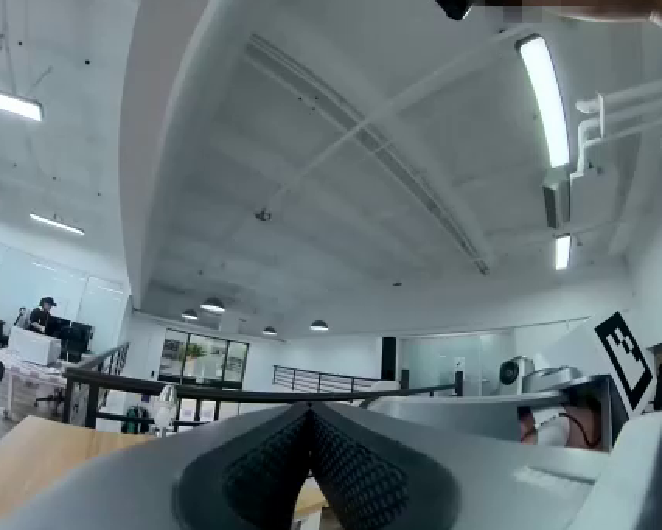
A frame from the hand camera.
[INFO] depth of pixel (134, 212): 141 cm.
[INFO] sensor-to-pixel (226, 97) distance: 205 cm.
[INFO] distance between the lamp at (167, 407) and pixel (134, 212): 157 cm.
[INFO] more distant of the lamp at (167, 407) / pixel (118, 380): Pixel (118, 380).
[INFO] pixel (468, 101) z distance from camera: 191 cm.
[INFO] pixel (473, 294) distance to camera: 500 cm.
[INFO] pixel (423, 271) range from camera: 560 cm.
